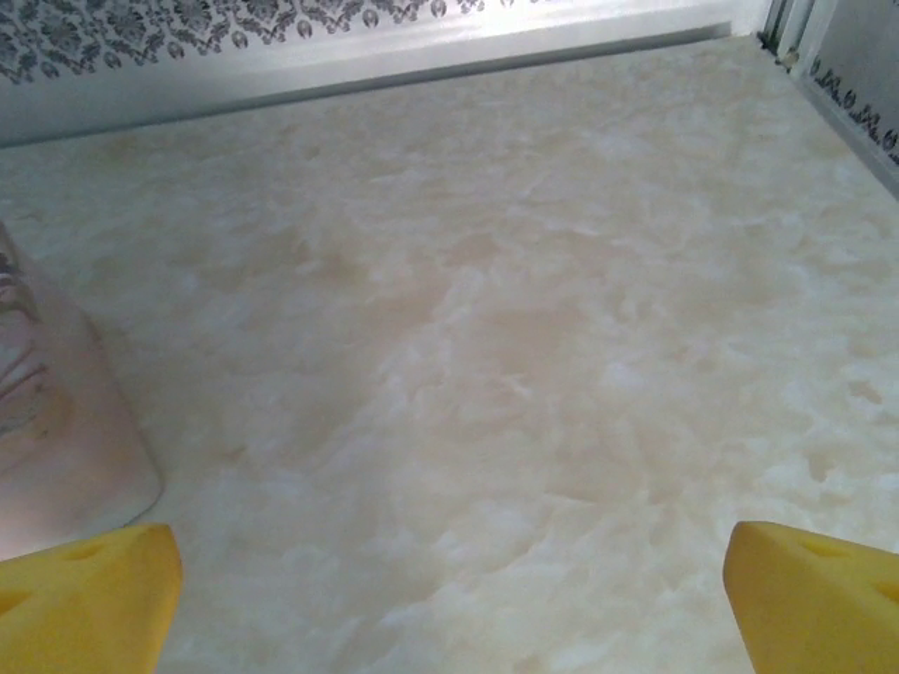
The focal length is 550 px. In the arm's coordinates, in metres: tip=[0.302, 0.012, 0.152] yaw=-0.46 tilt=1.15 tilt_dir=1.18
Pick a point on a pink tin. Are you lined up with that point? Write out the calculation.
Pink tin: pixel (56, 450)
Going straight down, the gripper lands: below the image
Error right in the image ≈ -0.163 m
Error up in the image ≈ 0.070 m
Image right, in the arm's axes = (cos(yaw), sin(yaw)) = (cos(-0.46), sin(-0.46)) = (0.896, -0.444)
Image up, in the arm's axes = (-sin(yaw), cos(yaw)) = (0.444, 0.896)
Move = error right × image right + error up × image up = -0.163 × (0.896, -0.444) + 0.070 × (0.444, 0.896) = (-0.115, 0.135) m
Goal = tip + move = (0.302, 0.012) + (-0.115, 0.135) = (0.187, 0.147) m
Distance to move = √((-0.115)² + 0.135²) = 0.177 m
Lined up (within 0.02 m)? 0.177 ≥ 0.02, so no
